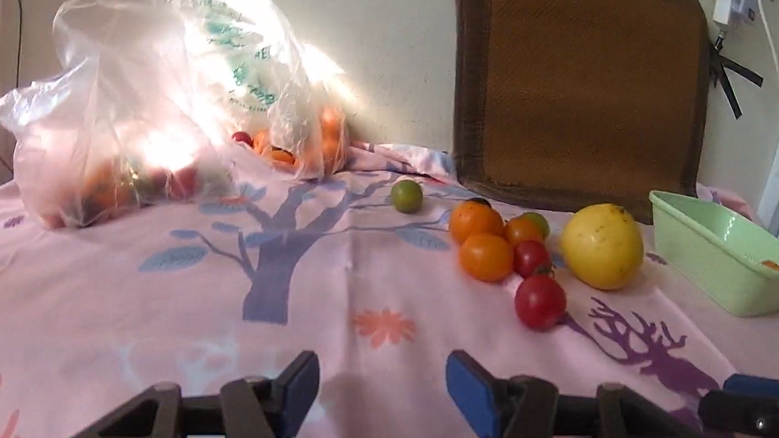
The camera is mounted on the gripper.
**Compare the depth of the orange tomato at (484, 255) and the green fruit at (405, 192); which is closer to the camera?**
the orange tomato

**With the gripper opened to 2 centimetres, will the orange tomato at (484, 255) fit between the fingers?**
no

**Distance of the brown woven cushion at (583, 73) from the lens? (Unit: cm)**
~42.5 centimetres

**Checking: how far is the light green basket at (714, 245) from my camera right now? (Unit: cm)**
~25.8 centimetres

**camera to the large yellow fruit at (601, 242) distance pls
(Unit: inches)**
~9.8 inches

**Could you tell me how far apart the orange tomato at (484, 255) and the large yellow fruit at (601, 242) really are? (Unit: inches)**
~3.2 inches

